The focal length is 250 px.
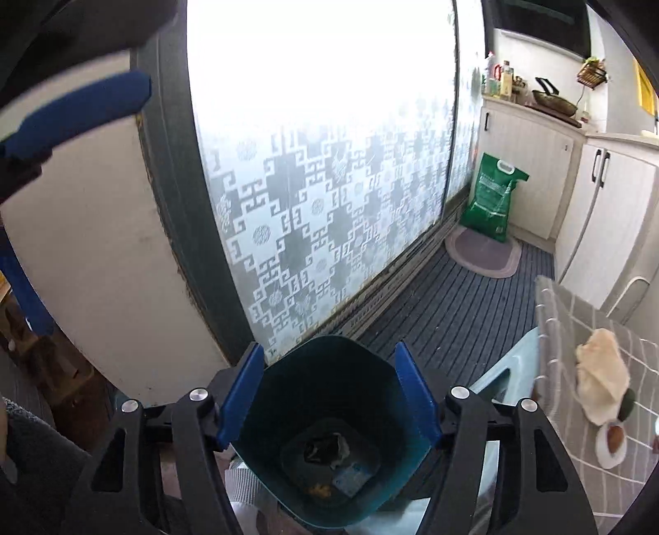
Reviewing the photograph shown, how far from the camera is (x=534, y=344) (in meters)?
0.189

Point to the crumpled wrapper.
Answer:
[601,376]

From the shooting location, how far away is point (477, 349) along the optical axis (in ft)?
2.068

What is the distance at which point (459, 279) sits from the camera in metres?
0.872

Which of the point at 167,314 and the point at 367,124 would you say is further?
the point at 367,124

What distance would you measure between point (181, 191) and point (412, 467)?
38.1cm

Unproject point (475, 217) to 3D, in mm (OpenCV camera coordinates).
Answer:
(760, -314, 1126)

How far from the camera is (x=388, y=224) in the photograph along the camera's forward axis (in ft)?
2.006

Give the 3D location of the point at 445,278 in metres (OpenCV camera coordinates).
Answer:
(0.437, 0.003, 0.879)

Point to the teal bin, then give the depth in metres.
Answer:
(330, 366), 0.388 metres

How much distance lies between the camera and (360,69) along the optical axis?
0.309 metres

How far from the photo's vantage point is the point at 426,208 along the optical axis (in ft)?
2.612

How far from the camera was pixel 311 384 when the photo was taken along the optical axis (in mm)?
405

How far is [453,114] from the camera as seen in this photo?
26.84 inches

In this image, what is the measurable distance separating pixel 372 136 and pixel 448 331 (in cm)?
58.1

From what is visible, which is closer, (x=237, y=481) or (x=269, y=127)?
(x=269, y=127)

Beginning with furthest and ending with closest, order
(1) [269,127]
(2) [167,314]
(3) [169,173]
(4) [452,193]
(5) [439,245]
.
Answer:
(4) [452,193], (5) [439,245], (1) [269,127], (2) [167,314], (3) [169,173]

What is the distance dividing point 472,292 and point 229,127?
89.0 centimetres

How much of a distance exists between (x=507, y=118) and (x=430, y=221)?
774mm
